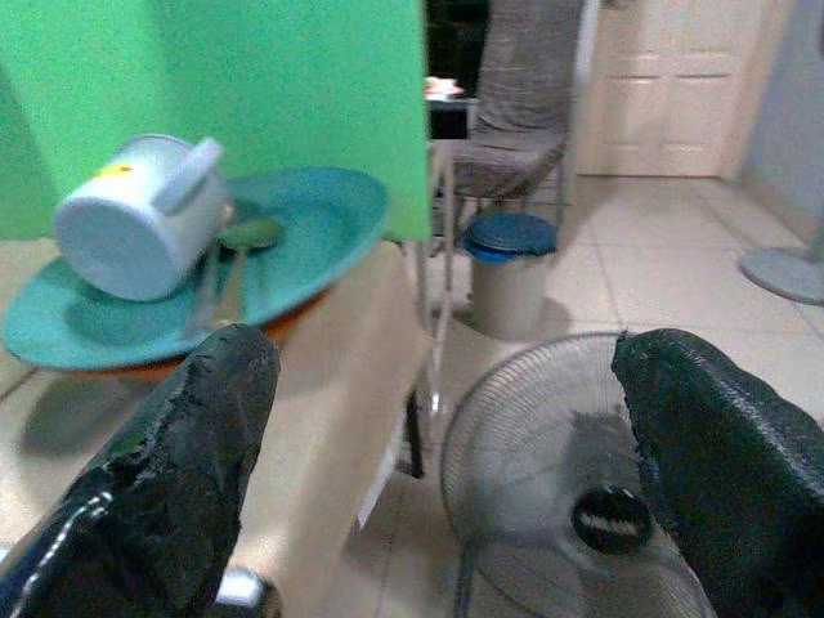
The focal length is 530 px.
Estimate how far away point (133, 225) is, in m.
0.274
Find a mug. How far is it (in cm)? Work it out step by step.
Pixel: (135, 225)
Edge pixels: (82, 277), (222, 150)
Size in the image = sqrt((222 - 82)^2 + (277 - 150)^2) = 189 px
Real size: about 10.5 cm
Distance = focal length * real size / size in the image = 530 * 10.5 / 189 = 29.4 cm
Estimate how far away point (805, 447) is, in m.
0.062
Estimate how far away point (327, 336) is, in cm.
34.2
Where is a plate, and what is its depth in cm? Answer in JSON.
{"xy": [65, 325], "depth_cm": 28.5}
